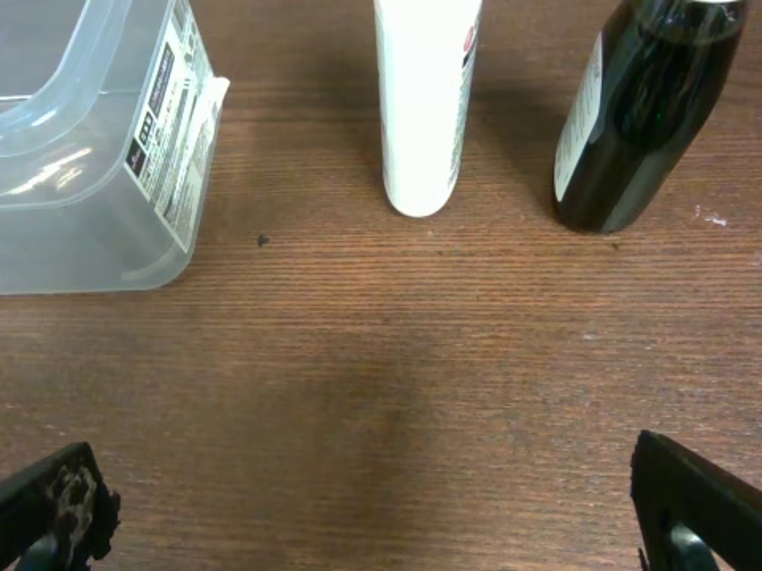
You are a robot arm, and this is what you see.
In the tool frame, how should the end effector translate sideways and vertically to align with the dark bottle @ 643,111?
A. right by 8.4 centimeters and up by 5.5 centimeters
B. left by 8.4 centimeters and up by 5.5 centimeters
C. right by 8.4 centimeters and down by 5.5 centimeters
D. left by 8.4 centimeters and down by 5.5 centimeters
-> A
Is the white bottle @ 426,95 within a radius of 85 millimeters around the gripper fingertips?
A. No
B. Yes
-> A
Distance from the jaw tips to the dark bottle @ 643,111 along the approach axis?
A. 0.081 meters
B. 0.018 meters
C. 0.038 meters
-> A
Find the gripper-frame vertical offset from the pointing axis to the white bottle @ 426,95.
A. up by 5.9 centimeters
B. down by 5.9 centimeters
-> A
